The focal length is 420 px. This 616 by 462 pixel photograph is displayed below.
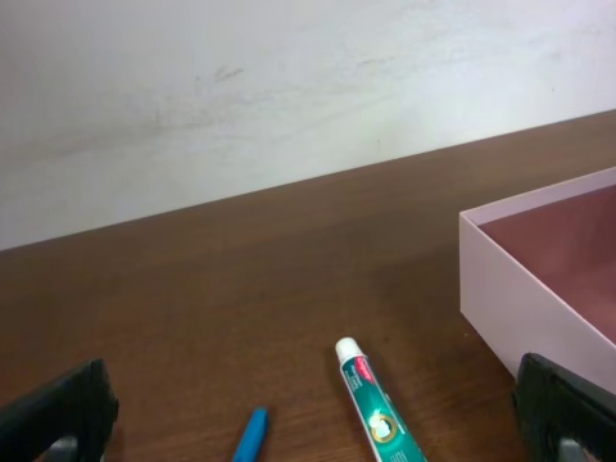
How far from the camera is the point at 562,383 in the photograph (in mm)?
77

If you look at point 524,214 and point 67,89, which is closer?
point 524,214

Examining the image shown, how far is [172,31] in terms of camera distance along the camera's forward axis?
50.0 centimetres

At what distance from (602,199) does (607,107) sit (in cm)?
42.4

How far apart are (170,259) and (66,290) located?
0.399ft

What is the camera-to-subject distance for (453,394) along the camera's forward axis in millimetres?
271

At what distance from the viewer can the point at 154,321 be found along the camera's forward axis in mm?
400

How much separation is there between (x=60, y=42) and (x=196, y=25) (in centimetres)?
16.0

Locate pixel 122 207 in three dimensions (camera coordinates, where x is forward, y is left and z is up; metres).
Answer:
(0.605, 0.267, 0.034)

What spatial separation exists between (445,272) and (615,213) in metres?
0.14

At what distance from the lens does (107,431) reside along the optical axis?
0.308ft

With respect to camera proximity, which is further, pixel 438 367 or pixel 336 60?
pixel 336 60

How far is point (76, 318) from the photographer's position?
0.43m

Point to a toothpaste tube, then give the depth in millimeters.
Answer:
[379, 411], 249 millimeters

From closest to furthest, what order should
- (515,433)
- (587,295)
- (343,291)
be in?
1. (515,433)
2. (587,295)
3. (343,291)

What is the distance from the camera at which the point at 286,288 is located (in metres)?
0.41

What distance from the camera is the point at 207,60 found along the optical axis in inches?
20.51

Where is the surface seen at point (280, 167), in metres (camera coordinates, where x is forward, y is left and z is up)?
(0.602, 0.039, 0.091)
